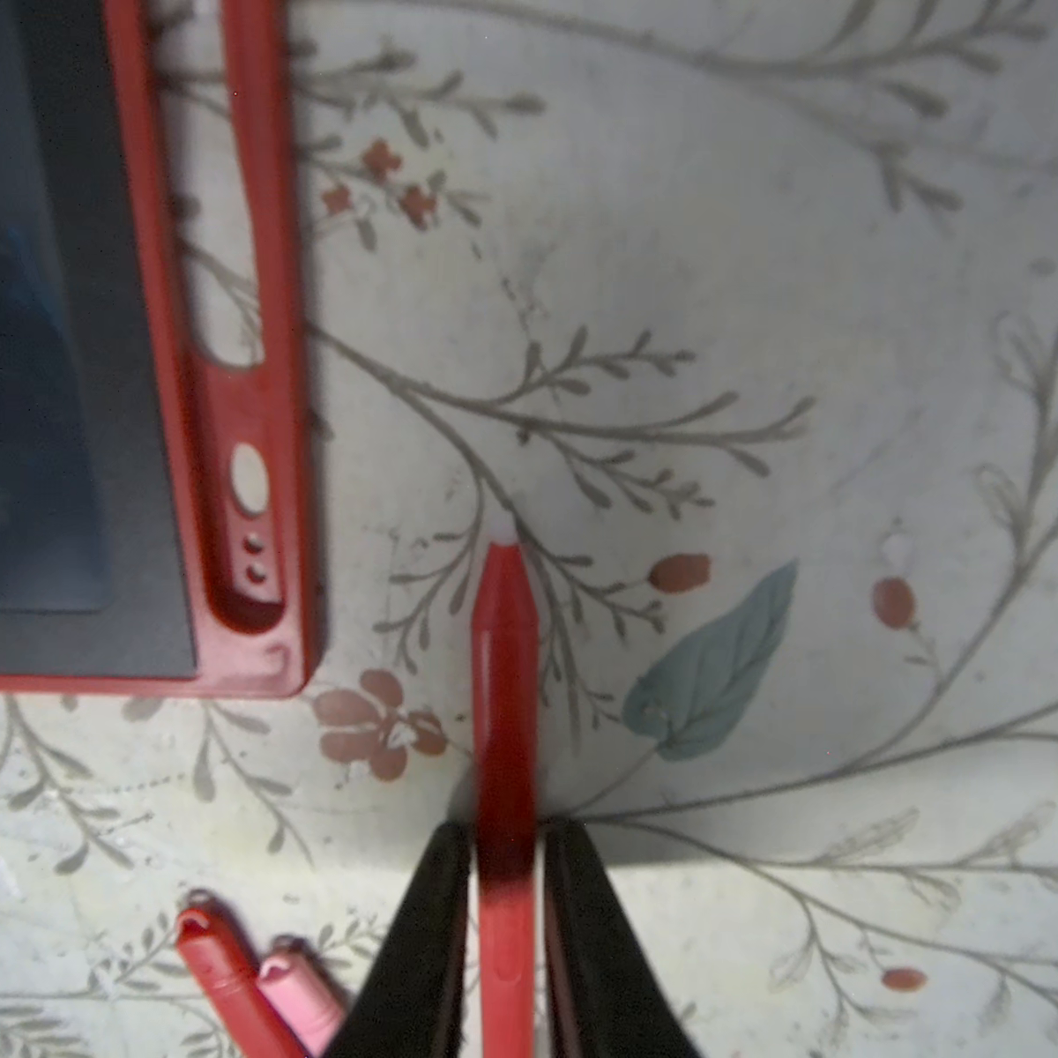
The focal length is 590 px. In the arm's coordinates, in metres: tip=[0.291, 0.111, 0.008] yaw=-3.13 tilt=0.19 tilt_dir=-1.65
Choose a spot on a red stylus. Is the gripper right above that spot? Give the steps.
Red stylus: at (503, 611)
Where the gripper would land: (520, 856)
Gap right in the picture ~ -0.003 m
Gap up in the picture ~ 0.042 m
Picture right, in the arm's axes = (cos(yaw), sin(yaw)) = (cos(-3.13), sin(-3.13)) = (-1.000, -0.012)
Picture up, in the arm's axes = (-sin(yaw), cos(yaw)) = (0.012, -1.000)
Move = gap right * picture right + gap up * picture up = -0.003 * (-1.000, -0.012) + 0.042 * (0.012, -1.000) = (0.004, -0.042) m
New position = tip + move = (0.291, 0.111) + (0.004, -0.042) = (0.295, 0.069) m
Distance to move = sqrt(0.004**2 + (-0.042)**2) = 0.042 m
Lined up (within 0.02 m)? 0.042 >= 0.02, so no
